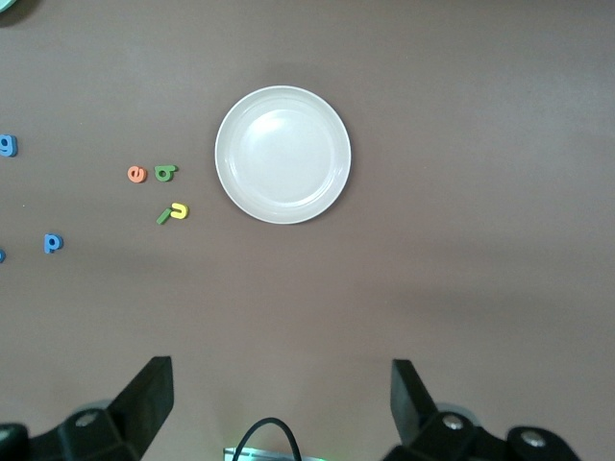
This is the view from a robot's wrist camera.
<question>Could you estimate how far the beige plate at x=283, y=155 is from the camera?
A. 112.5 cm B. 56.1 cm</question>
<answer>B.</answer>
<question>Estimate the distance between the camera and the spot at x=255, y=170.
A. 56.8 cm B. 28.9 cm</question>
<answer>A.</answer>
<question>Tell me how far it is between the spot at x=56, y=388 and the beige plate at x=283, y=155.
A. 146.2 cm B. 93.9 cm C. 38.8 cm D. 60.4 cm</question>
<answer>D.</answer>
